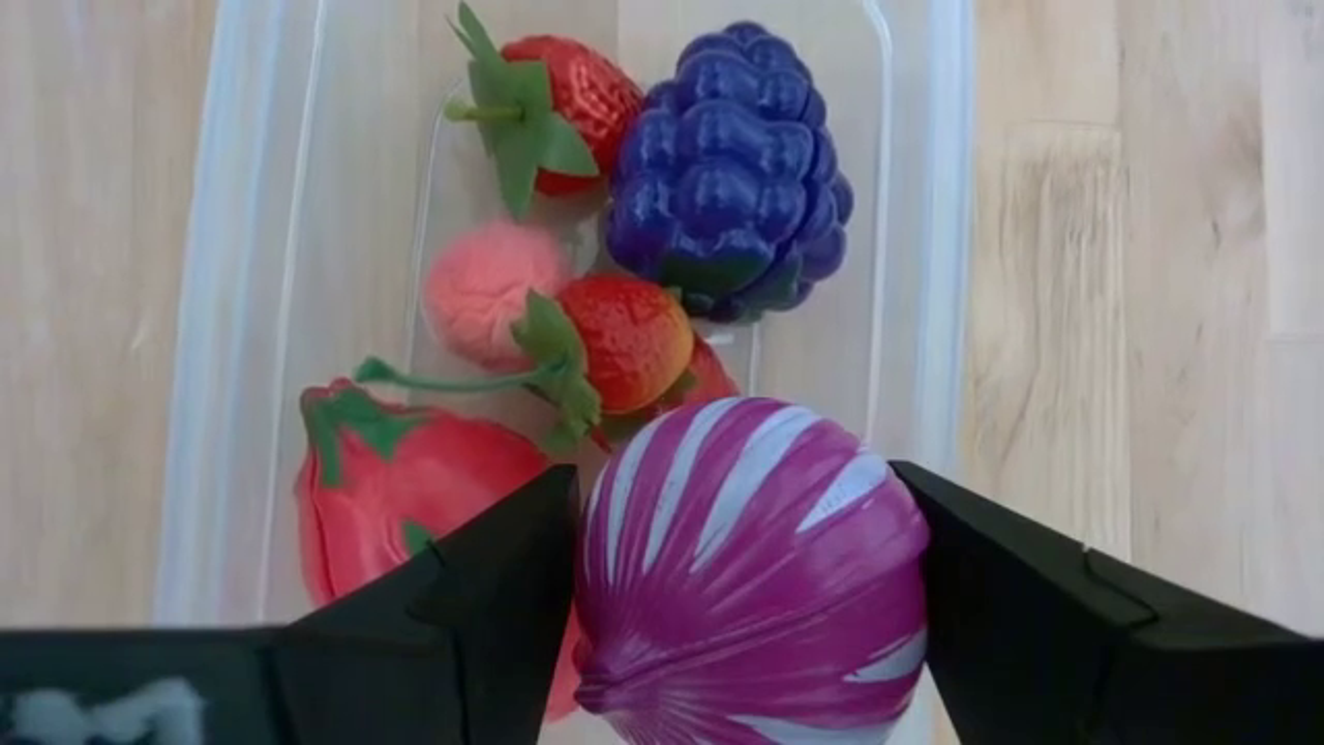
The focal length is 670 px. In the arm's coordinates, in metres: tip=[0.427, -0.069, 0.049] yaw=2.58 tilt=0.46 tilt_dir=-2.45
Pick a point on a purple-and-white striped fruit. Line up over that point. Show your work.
Purple-and-white striped fruit: pixel (749, 559)
Where the gripper would land: (730, 492)
Offset right in the picture ~ -0.006 m (as if seen from straight overhead; perspective puts the point's pixel right of the landing spot)
Offset up in the picture ~ -0.006 m
Picture right, in the arm's axes = (cos(yaw), sin(yaw)) = (cos(2.58), sin(2.58)) = (-0.846, 0.533)
Picture up, in the arm's axes = (-sin(yaw), cos(yaw)) = (-0.533, -0.846)
Move = offset right * picture right + offset up * picture up = -0.006 * (-0.846, 0.533) + (-0.006) * (-0.533, -0.846) = (0.008, 0.002) m
Goal = tip + move = (0.427, -0.069) + (0.008, 0.002) = (0.435, -0.067) m
Distance to move = sqrt(0.008**2 + 0.002**2) = 0.008 m
Lined up already (within 0.02 m)? 0.008 < 0.02, so yes
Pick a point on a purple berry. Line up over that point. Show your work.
Purple berry: pixel (723, 176)
Where the gripper would land: (730, 492)
Offset right in the picture ~ 0.000 m
Offset up in the picture ~ 0.053 m
Picture right, in the arm's axes = (cos(yaw), sin(yaw)) = (cos(2.58), sin(2.58)) = (-0.846, 0.533)
Picture up, in the arm's axes = (-sin(yaw), cos(yaw)) = (-0.533, -0.846)
Move = offset right * picture right + offset up * picture up = 0.000 * (-0.846, 0.533) + 0.053 * (-0.533, -0.846) = (-0.028, -0.045) m
Goal = tip + move = (0.427, -0.069) + (-0.028, -0.045) = (0.399, -0.114) m
Distance to move = sqrt((-0.028)**2 + (-0.045)**2) = 0.053 m
Lined up already (within 0.02 m)? 0.053 >= 0.02, so no
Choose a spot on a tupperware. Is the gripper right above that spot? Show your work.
Tupperware: pixel (245, 311)
Where the gripper would land: (730, 492)
Offset right in the picture ~ -0.096 m
Offset up in the picture ~ 0.034 m
Picture right, in the arm's axes = (cos(yaw), sin(yaw)) = (cos(2.58), sin(2.58)) = (-0.846, 0.533)
Picture up, in the arm's axes = (-sin(yaw), cos(yaw)) = (-0.533, -0.846)
Move = offset right * picture right + offset up * picture up = -0.096 * (-0.846, 0.533) + 0.034 * (-0.533, -0.846) = (0.063, -0.080) m
Goal = tip + move = (0.427, -0.069) + (0.063, -0.080) = (0.490, -0.149) m
Distance to move = sqrt(0.063**2 + (-0.080)**2) = 0.102 m
Lined up (within 0.02 m)? 0.102 >= 0.02, so no
